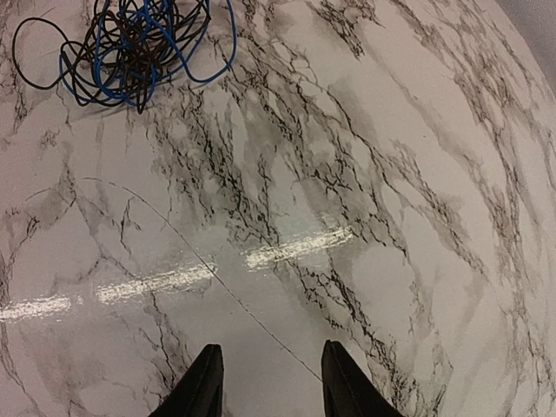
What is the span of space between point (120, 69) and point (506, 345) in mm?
364

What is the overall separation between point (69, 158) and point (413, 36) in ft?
0.986

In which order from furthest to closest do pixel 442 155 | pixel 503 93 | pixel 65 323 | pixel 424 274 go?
pixel 503 93 > pixel 442 155 > pixel 424 274 > pixel 65 323

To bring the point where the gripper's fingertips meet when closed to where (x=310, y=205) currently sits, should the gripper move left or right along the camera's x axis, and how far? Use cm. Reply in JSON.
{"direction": "right", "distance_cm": 2.3}

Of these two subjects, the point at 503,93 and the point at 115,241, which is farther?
the point at 503,93

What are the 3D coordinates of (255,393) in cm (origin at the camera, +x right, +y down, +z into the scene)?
(-0.9, 10.8, 15.0)

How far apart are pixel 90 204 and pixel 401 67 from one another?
0.252 metres

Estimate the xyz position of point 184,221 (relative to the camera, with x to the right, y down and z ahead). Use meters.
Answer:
(-0.049, 0.009, 0.166)

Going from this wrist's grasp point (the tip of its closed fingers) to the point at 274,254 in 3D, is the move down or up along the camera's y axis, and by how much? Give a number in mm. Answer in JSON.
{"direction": "up", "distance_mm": 25}

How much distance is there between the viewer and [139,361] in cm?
14.5

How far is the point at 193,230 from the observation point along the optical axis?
16.6 cm

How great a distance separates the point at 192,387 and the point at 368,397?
0.045 meters

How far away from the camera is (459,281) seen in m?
0.181

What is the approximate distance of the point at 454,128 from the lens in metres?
0.208

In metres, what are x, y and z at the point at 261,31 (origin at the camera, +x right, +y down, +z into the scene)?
(-0.007, -0.133, 0.203)

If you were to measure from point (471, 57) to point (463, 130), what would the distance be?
0.344 ft

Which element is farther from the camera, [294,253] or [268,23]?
[268,23]

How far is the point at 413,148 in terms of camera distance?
19.7cm

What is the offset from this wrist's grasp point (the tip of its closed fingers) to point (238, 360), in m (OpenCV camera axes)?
(-0.019, 0.035, 0.060)

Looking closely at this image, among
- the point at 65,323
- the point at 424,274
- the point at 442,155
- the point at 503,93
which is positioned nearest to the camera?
the point at 65,323

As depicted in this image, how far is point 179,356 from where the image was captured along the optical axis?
0.149 metres

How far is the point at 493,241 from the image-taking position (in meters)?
0.192

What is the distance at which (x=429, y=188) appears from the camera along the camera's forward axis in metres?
0.192

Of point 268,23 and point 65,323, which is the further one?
point 268,23

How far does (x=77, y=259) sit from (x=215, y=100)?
0.434ft

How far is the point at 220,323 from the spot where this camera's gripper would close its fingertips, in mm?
71

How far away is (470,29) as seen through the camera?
24.8 cm
